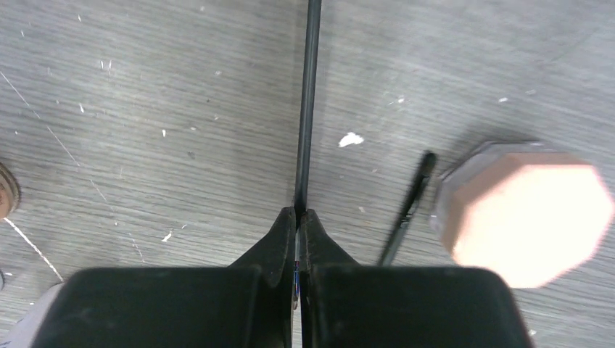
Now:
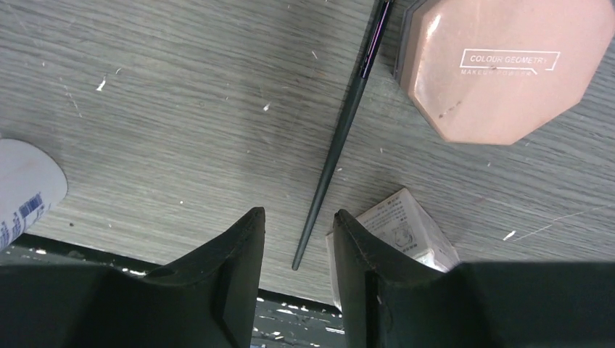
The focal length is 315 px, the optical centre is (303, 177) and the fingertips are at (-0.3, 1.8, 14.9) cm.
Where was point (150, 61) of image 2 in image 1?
[214, 218]
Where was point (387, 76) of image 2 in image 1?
[422, 222]
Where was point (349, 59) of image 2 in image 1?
[391, 212]
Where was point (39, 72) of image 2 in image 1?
[110, 229]
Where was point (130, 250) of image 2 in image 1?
out of view
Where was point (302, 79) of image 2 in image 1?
[350, 227]
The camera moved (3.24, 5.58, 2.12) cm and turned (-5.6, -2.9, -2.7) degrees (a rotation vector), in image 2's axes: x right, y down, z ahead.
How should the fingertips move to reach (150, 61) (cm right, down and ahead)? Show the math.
Same point in image 1: (214, 218)
Lens distortion: small
Without the rotation = (214, 218) rotated by (5.6, 2.9, 2.7) degrees = (230, 183)
Shift in y = 183 - 61 = 122 px
Pixels from centre = 183 - 177 = 6 px
Depth = (focal length · move down - pixels from centre · move ahead) / shift = (315 · 5.58 - 6 · 2.12) / 122 = (1757.7 - 12.72) / 122 = 1744.98 / 122 = 14.3 cm
Right of the camera = (x - centre x) · depth / focal length = (150 - 303) · 14.3 / 315 = -6.9 cm
Down from the camera = (y - centre y) · depth / focal length = (61 - 177) · 14.3 / 315 = -5.3 cm
Offset = (right, down, depth) - fingertips = (-6.9, -5.3, 14.3) - (-0.3, 1.8, 14.9) = (-6.6, -7.1, -0.6) cm
Between the fingers? no
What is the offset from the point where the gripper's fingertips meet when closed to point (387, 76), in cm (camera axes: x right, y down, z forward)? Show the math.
Same point in image 1: (422, 222)
Lens distortion: small
Without the rotation = (422, 222) rotated by (5.6, 2.9, 2.7) degrees = (438, 197)
Shift in y = 197 - 76 = 121 px
Pixels from centre = 197 - 177 = 20 px
Depth = (focal length · move down - pixels from centre · move ahead) / shift = (315 · 5.58 - 20 · 2.12) / 121 = (1757.7 - 42.4) / 121 = 1715.3 / 121 = 14.2 cm
Right of the camera = (x - centre x) · depth / focal length = (387 - 303) · 14.2 / 315 = 3.8 cm
Down from the camera = (y - centre y) · depth / focal length = (76 - 177) · 14.2 / 315 = -4.6 cm
Offset = (right, down, depth) - fingertips = (3.8, -4.6, 14.2) - (-0.3, 1.8, 14.9) = (4.1, -6.4, -0.7) cm
Between the fingers? no
